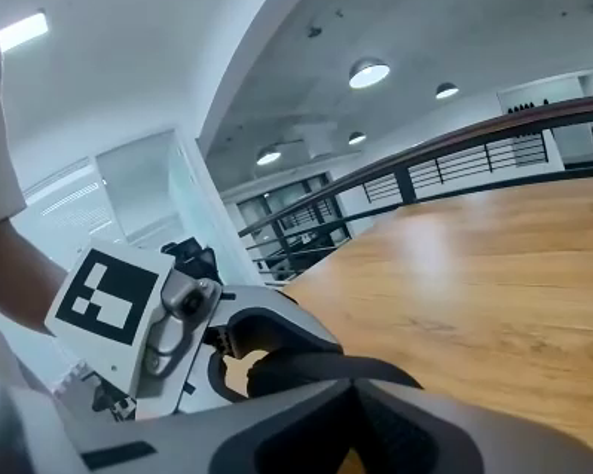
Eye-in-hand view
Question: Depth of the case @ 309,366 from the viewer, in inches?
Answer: 5.4 inches.

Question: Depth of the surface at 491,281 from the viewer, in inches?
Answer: 8.0 inches.

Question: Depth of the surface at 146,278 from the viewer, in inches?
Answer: 5.5 inches.

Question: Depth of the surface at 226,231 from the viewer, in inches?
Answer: 100.0 inches.

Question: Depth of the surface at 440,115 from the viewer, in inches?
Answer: 180.6 inches.

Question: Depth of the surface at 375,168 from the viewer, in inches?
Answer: 39.7 inches.

